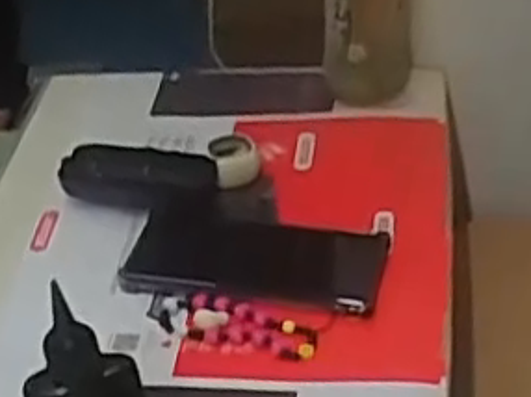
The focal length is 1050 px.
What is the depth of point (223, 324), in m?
0.64
